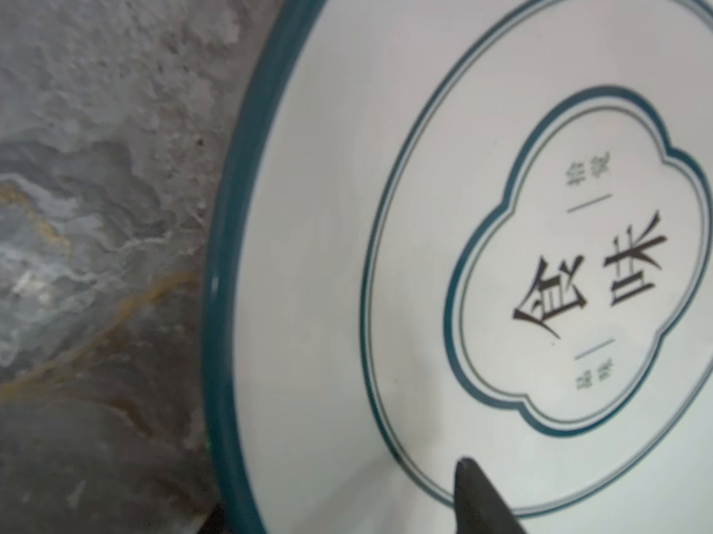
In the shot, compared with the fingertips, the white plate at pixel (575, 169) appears higher.
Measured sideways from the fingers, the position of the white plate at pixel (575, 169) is 52mm to the right.
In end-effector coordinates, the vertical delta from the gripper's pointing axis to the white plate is 57mm up.
